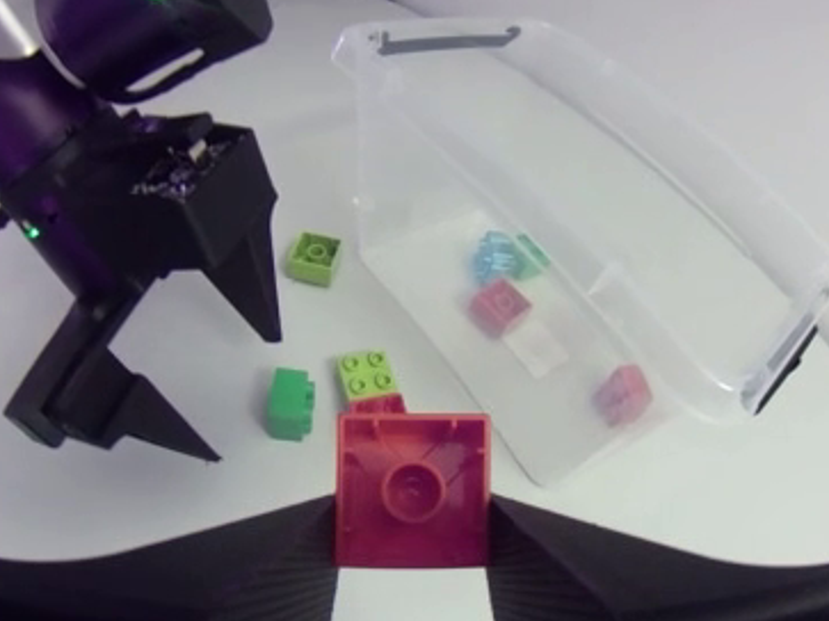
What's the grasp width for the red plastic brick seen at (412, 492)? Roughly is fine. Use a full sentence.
The red plastic brick seen at (412, 492) measures 3 cm across.
